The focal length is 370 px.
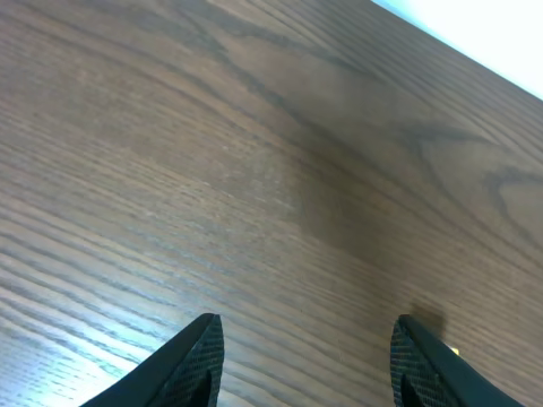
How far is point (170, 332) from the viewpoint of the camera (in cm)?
26.3

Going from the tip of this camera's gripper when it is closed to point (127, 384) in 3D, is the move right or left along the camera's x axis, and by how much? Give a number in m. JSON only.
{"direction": "left", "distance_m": 0.031}

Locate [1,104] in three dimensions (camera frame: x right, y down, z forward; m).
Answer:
(-0.184, -0.068, 0.267)

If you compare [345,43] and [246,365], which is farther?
[345,43]

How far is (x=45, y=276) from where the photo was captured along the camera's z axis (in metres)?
0.258

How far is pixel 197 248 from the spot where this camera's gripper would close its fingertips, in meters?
0.187

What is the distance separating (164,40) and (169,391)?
0.914 ft

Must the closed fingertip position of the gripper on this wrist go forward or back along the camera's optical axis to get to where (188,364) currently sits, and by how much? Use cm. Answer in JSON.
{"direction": "back", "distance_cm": 2.1}

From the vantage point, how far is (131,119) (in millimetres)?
276

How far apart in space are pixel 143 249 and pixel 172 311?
1.91 inches

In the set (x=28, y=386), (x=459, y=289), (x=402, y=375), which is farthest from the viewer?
(x=459, y=289)

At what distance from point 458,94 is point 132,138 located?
0.274 metres

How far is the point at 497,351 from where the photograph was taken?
11.43 inches

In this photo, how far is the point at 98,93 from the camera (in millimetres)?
276

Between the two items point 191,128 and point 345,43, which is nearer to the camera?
point 191,128

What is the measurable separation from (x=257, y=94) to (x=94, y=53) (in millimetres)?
121

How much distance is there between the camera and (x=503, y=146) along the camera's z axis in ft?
1.028

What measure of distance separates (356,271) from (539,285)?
17.1cm

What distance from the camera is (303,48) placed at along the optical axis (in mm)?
300

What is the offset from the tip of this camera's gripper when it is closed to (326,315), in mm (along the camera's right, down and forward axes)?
(34, 52, 182)

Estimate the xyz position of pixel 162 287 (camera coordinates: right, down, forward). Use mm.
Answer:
(-76, 59, 266)

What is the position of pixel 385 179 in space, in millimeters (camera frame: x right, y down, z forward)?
(94, -20, 295)

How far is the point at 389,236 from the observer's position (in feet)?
0.952

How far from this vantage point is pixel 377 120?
300 mm

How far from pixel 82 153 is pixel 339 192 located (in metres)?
0.190

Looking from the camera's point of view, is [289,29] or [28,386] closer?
[28,386]

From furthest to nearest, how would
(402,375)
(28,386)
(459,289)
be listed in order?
(459,289) > (28,386) > (402,375)
